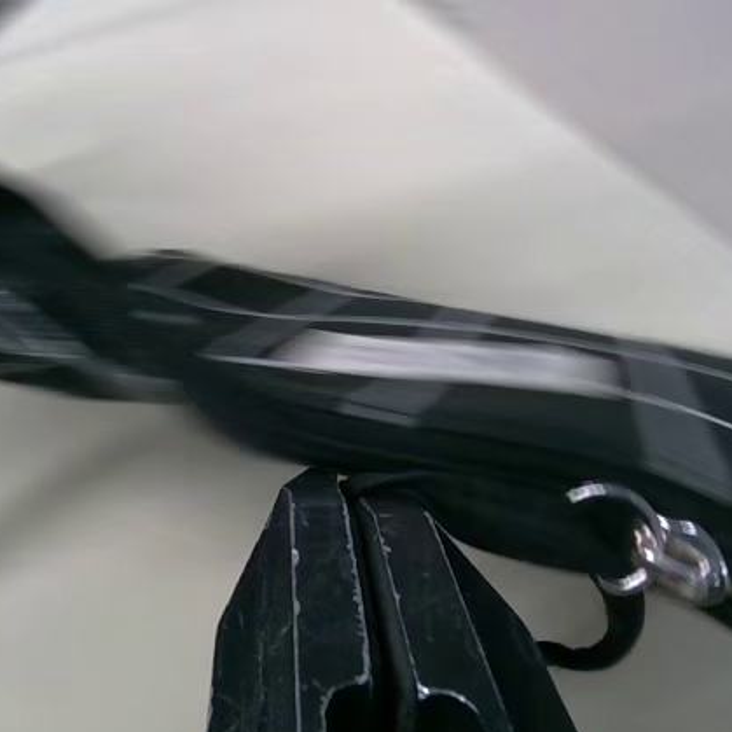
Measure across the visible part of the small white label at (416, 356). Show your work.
Real size ≈ 5.2 cm
Opposite edges: (283, 345), (616, 374)
Size in pixels = √((616 - 283)² + (374 - 345)²) = 334 px
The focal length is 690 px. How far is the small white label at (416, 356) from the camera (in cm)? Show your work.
Depth = focal length · real size / size in pixels = 690 · 5.2 / 334 = 10.7 cm
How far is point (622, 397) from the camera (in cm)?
10.0
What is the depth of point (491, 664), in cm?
6.1
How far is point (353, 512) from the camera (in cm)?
8.2
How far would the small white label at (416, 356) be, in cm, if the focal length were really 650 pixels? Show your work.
Depth = focal length · real size / size in pixels = 650 · 5.2 / 334 = 10.1 cm
